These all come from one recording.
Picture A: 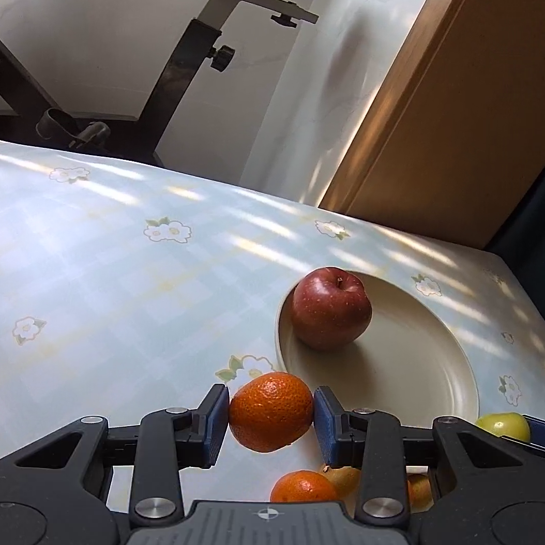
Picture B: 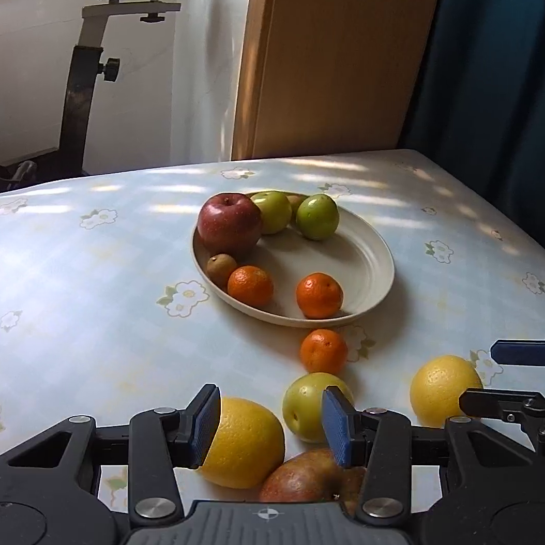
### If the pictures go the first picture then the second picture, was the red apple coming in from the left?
no

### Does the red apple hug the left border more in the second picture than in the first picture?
yes

